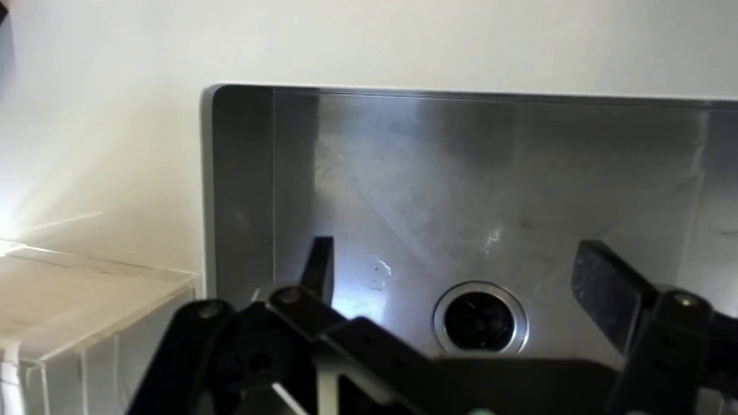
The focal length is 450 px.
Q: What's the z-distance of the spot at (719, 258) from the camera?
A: About 513 mm.
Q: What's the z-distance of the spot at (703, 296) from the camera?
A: About 524 mm.
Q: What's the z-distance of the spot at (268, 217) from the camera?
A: About 600 mm.
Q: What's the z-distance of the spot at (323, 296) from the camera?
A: About 130 mm.
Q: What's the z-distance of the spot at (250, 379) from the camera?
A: About 116 mm.
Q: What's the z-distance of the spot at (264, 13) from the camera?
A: About 390 mm.
